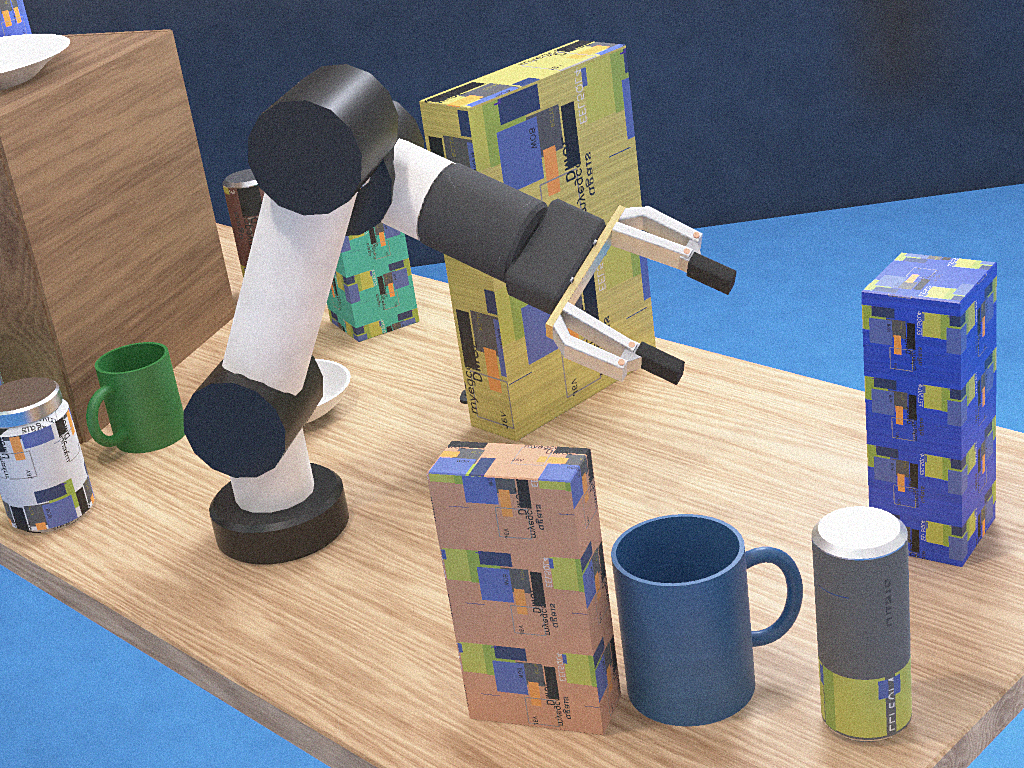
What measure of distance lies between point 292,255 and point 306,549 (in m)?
0.237

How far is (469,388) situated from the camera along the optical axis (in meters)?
1.325

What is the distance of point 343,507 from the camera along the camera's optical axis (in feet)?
3.959

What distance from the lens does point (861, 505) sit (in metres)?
1.147

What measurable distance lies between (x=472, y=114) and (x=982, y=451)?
17.79 inches

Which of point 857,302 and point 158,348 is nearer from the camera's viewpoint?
point 158,348

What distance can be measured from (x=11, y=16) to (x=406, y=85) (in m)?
2.149

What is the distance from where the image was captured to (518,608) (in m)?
0.925

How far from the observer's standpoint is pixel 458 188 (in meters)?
1.088

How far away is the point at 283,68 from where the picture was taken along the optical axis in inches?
141.01

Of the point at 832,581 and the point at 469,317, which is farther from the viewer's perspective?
the point at 469,317

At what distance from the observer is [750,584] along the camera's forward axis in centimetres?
107.3

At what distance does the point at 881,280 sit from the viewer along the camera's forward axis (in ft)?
3.346

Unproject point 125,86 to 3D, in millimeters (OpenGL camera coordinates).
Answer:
(-362, 278, -1453)

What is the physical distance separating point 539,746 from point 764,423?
42.9 cm

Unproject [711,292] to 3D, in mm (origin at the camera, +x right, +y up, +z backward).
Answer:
(440, 202, -3420)

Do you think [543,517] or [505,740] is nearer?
[543,517]
